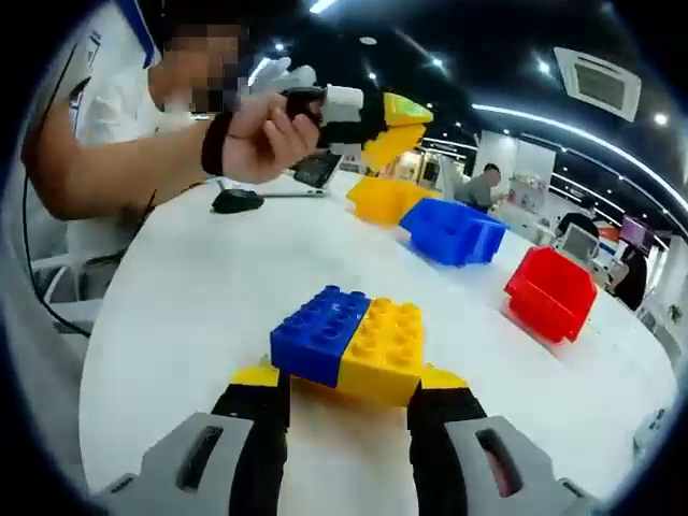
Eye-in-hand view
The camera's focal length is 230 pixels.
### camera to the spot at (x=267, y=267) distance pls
223mm

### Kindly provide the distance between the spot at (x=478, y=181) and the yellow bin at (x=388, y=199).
2558mm

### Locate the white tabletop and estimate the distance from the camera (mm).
(x=184, y=324), 129mm

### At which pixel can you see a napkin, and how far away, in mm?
not in the image

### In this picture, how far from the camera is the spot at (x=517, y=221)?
2392mm

